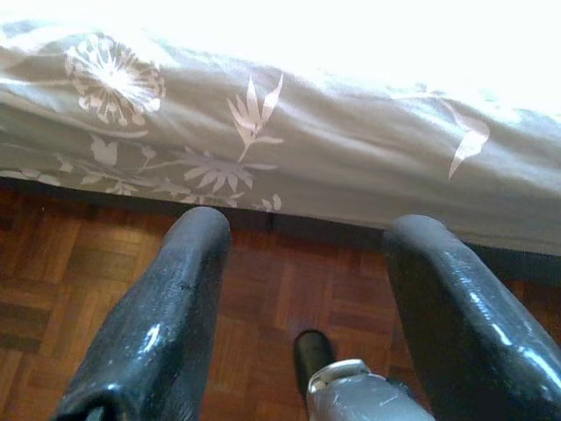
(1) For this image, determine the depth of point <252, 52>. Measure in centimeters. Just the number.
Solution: 31.2
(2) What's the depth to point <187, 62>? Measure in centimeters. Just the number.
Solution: 31.2
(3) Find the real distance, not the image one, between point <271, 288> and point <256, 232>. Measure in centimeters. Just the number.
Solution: 11.4
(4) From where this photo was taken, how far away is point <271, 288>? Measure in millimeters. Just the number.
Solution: 696
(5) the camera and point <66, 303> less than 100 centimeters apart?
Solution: yep
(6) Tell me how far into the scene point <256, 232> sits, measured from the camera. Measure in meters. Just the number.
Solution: 0.720
